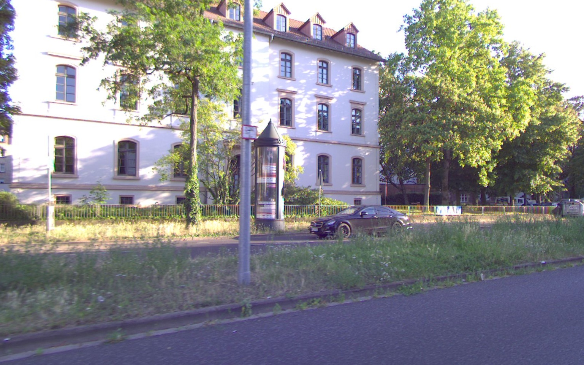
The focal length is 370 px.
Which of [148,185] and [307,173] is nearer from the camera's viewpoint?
[148,185]

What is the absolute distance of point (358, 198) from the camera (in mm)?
32501

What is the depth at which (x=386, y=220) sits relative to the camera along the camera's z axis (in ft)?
29.8

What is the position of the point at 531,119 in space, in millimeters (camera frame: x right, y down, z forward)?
(20628, -5161, 32094)

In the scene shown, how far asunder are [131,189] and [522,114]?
2931 centimetres

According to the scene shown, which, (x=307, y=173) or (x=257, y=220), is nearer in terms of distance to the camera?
(x=257, y=220)

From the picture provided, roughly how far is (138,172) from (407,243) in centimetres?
2057

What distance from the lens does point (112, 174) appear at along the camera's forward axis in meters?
23.6

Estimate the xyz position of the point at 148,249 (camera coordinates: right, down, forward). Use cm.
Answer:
(-248, 111, 645)

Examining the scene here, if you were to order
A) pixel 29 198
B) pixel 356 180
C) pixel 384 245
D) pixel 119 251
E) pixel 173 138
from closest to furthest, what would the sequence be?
1. pixel 119 251
2. pixel 384 245
3. pixel 29 198
4. pixel 173 138
5. pixel 356 180

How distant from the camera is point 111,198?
2350 centimetres

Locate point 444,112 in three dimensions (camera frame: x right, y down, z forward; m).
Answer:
(10.89, -4.82, 26.73)

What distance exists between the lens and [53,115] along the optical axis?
2226cm

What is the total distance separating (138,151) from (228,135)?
5957 mm

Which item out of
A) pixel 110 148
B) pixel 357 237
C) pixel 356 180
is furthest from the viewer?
pixel 356 180

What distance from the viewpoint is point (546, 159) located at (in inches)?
1306

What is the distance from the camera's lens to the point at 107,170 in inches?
926

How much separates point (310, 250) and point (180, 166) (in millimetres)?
20112

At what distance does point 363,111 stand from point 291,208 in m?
13.5

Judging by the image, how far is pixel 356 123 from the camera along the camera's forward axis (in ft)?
116

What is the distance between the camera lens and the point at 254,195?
18382 millimetres

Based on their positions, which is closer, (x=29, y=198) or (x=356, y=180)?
(x=29, y=198)

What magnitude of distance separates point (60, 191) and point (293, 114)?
16.7m
